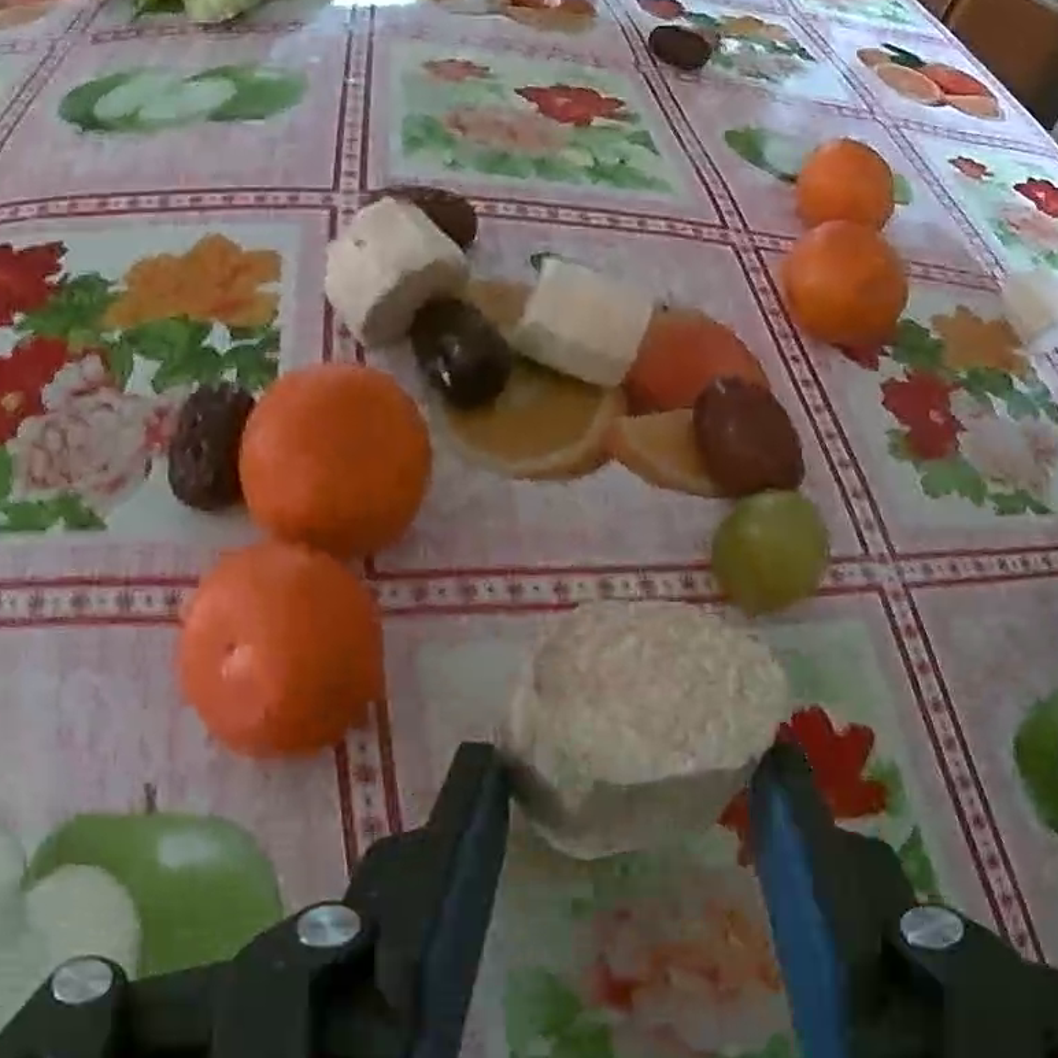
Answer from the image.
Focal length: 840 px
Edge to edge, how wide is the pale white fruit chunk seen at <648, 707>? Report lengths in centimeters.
roughly 3.2 centimeters

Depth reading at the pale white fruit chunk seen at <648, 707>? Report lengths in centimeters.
roughly 10.6 centimeters

